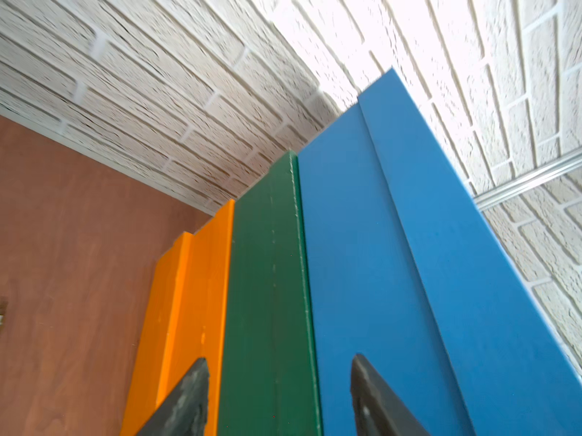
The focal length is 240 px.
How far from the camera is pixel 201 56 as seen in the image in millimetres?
408

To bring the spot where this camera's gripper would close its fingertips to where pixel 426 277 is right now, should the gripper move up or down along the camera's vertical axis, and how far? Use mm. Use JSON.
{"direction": "up", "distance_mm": 20}

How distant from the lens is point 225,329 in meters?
0.26

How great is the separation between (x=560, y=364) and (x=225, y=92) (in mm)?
505

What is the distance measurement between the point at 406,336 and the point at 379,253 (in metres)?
0.05

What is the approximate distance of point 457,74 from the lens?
468mm

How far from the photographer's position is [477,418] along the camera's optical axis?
0.11 metres

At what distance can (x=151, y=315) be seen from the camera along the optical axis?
39.7 centimetres

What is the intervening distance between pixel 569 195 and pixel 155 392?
3.186ft

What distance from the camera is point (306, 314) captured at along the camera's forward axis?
0.19 meters

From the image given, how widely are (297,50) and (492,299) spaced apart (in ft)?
1.41

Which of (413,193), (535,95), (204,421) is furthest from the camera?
(535,95)

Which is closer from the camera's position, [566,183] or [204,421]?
[204,421]

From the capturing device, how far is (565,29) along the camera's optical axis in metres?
0.42

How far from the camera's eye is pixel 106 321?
37.5 centimetres

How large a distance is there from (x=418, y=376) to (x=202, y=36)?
481mm

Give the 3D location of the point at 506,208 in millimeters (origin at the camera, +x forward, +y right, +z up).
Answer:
(715, 612, 25)

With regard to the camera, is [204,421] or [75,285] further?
[75,285]

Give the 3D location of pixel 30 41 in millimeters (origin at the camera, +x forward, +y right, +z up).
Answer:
(360, -394, 249)

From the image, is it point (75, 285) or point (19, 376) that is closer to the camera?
point (19, 376)

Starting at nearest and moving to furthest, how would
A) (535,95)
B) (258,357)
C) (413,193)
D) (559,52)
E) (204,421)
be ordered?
(204,421) → (413,193) → (258,357) → (559,52) → (535,95)

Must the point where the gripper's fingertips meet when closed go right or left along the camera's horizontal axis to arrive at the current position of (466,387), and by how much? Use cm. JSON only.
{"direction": "right", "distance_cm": 8.3}

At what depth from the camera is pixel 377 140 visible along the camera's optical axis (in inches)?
8.51

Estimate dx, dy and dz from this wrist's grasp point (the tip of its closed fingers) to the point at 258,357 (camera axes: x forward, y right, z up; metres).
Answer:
(0.117, -0.026, -0.063)

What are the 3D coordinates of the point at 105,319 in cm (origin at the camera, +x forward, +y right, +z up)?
(37.5, -29.5, -15.1)

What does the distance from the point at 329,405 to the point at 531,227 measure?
0.80 m

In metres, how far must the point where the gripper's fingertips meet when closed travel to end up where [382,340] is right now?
0.08
